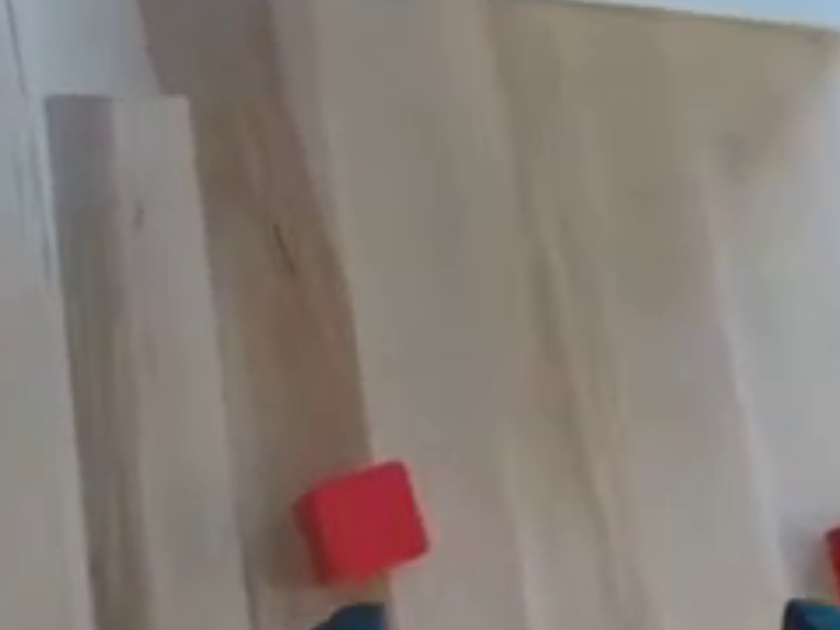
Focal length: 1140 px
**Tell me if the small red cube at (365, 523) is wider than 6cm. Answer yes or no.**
no

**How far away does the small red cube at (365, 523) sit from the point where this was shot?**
Looking through the camera, the small red cube at (365, 523) is about 13in away.

